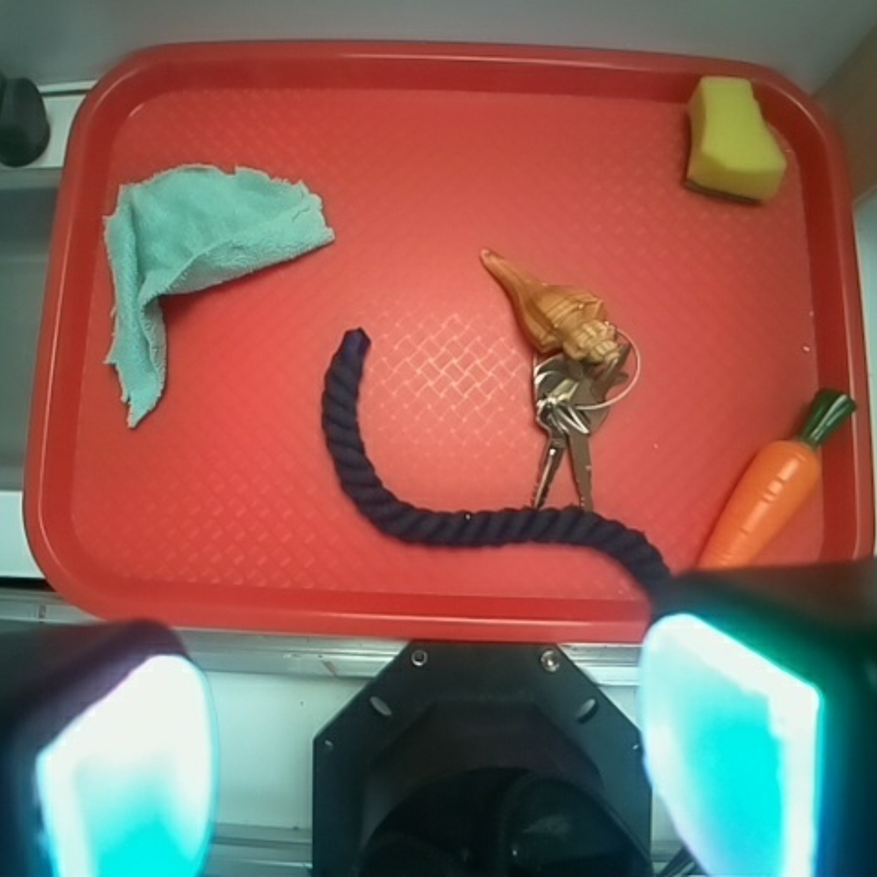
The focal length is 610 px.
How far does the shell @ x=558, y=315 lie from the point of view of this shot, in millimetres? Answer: approx. 270 mm
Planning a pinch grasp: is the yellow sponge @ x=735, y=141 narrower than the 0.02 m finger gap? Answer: no
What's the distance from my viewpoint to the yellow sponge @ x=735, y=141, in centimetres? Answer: approx. 28.9 cm
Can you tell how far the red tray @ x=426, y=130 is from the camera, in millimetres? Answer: approx. 312 mm
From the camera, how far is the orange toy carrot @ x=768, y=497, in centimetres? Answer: approx. 28.0 cm
